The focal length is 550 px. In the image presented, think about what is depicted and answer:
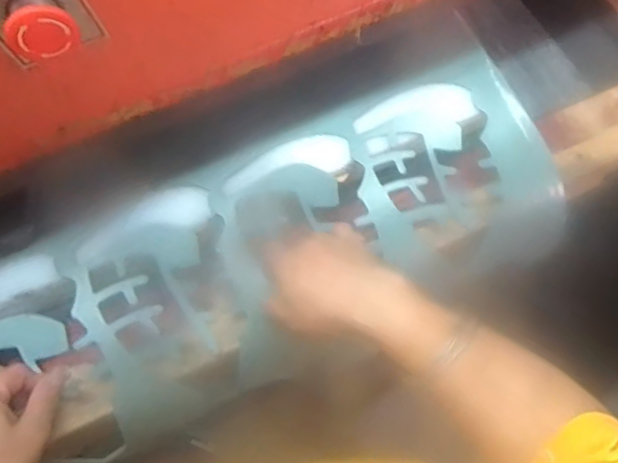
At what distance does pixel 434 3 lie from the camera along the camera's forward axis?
1.582 ft

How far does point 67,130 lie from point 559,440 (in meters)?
0.410

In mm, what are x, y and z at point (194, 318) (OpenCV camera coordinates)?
(-92, 71, 480)

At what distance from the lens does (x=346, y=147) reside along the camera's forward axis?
50.3cm

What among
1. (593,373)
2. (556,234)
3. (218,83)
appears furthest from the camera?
(593,373)

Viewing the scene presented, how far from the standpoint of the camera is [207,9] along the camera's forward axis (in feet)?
1.347

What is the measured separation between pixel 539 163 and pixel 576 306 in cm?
105.3

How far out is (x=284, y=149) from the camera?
50.2 centimetres

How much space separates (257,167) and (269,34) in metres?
0.116

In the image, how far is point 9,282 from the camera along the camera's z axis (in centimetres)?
48.9

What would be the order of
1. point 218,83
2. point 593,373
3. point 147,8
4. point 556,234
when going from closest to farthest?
1. point 147,8
2. point 218,83
3. point 556,234
4. point 593,373

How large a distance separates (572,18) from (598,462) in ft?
1.689

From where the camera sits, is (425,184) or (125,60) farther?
(425,184)

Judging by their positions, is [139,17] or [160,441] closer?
[139,17]

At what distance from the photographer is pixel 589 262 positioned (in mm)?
1370

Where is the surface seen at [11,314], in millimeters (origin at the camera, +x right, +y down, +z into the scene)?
(-239, 66, 494)

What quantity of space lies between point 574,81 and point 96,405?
1.770 ft

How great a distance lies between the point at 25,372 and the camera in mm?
459

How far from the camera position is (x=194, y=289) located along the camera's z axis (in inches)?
19.13

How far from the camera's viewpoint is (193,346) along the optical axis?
1.557 ft

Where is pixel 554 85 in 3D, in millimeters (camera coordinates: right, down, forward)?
(261, -155, 546)

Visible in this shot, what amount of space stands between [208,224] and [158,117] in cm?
9.8
